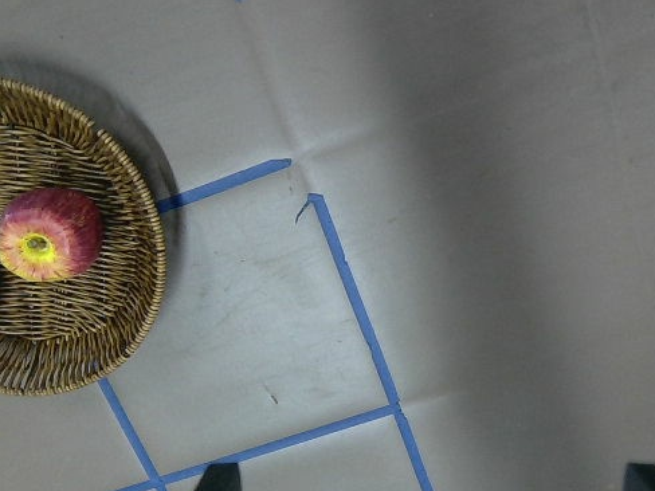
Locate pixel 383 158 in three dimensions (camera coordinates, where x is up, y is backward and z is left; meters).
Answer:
(0.068, -0.495, -0.044)

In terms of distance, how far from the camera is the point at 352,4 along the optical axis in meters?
0.464

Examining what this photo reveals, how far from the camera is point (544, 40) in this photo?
1.512 ft

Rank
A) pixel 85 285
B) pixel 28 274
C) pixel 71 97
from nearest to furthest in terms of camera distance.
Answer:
1. pixel 28 274
2. pixel 71 97
3. pixel 85 285

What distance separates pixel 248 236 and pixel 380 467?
24.9 cm

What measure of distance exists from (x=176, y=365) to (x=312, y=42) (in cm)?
29.7

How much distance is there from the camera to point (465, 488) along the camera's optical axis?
0.576m

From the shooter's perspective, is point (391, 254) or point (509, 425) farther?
point (509, 425)

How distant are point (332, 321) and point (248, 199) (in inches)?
4.90

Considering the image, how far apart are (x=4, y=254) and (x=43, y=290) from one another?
0.086 meters

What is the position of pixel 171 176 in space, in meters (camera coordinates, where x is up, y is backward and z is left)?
(0.054, -0.512, 0.123)

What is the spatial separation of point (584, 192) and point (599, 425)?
0.219 metres

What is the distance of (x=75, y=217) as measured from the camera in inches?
18.12

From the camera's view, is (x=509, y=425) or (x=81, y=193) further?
(x=509, y=425)

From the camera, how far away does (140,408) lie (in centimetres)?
57.6

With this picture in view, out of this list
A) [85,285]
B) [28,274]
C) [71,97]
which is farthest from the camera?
[85,285]

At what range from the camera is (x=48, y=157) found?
1.667ft

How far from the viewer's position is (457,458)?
567 millimetres

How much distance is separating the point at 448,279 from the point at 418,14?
0.684 feet

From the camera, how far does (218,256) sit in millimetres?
528

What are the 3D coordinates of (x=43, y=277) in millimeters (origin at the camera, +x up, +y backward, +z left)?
(-23, -466, 203)

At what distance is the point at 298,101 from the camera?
0.487m

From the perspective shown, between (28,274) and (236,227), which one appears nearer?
(28,274)
